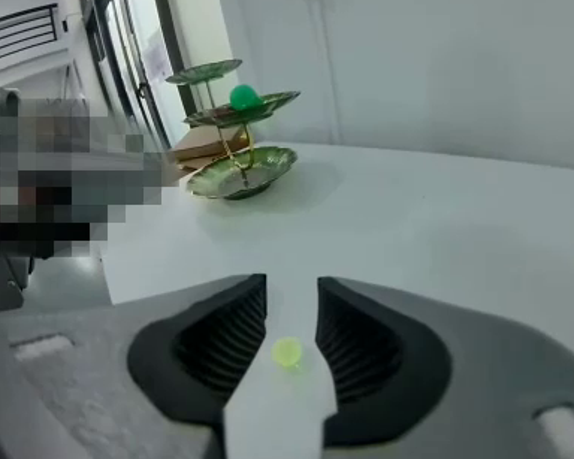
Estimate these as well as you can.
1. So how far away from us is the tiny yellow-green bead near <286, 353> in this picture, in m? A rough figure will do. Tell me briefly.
From the viewpoint of this photo, the tiny yellow-green bead near <286, 353> is 0.19 m away.
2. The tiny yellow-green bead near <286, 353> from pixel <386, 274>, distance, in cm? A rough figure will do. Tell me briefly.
Going straight from the tiny yellow-green bead near <286, 353> to pixel <386, 274> covers 13 cm.
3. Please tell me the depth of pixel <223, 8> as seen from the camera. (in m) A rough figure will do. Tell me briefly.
Along the camera's viewing axis, pixel <223, 8> is 0.53 m out.
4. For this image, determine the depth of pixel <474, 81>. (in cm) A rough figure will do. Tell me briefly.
Along the camera's viewing axis, pixel <474, 81> is 35 cm out.
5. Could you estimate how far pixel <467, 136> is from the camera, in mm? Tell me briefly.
Pixel <467, 136> sits 441 mm from the camera.
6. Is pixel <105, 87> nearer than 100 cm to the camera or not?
Nope
